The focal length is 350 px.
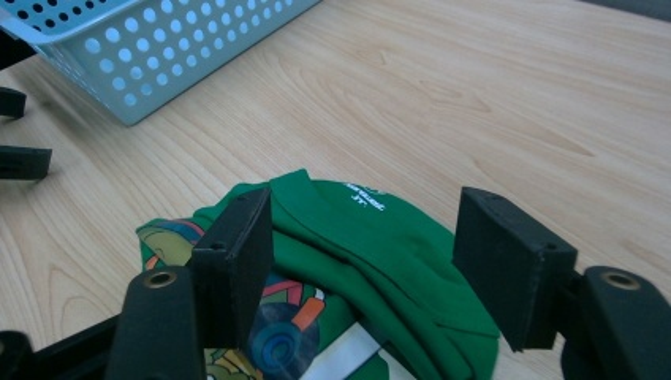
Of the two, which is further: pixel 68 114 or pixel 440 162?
pixel 68 114

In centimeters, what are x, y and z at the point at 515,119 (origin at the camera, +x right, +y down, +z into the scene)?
(13.1, -5.1, 24.8)

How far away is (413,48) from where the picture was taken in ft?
1.021

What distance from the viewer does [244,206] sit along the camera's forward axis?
0.288 feet

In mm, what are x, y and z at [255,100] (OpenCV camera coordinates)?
(-67, -75, 289)

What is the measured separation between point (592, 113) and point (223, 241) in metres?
0.278

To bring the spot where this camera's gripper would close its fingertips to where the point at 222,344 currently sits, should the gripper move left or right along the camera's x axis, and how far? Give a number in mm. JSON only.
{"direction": "left", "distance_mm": 32}

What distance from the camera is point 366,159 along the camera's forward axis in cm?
23.9

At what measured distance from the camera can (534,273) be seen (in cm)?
6.9

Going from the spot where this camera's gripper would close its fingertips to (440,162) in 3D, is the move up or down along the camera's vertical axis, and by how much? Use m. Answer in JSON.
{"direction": "up", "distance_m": 0.025}

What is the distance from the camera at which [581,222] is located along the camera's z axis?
0.197m

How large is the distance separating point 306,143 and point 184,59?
135mm

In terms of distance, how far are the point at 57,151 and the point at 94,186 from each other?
6.3 cm

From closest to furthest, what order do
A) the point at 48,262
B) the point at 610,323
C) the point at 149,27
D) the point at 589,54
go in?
the point at 610,323 → the point at 48,262 → the point at 149,27 → the point at 589,54

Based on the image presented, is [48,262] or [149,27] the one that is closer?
[48,262]

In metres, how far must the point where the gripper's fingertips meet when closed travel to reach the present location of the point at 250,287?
0.047

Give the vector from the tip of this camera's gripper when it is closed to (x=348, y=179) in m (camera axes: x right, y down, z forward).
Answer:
(0.000, -0.013, 0.116)

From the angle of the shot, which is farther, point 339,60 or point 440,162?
point 339,60

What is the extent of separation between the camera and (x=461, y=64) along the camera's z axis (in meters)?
0.291

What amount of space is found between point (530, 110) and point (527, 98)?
12 mm

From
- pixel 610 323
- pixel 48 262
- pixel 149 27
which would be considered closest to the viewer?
pixel 610 323

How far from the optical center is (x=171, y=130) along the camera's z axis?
27.6 cm

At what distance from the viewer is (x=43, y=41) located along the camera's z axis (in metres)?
0.214

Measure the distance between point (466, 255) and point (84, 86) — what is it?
31.1cm

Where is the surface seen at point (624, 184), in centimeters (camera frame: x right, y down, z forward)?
(17.7, -0.3, 20.9)

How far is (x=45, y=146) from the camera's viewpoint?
28.1 cm

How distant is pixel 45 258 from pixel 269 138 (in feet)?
0.539
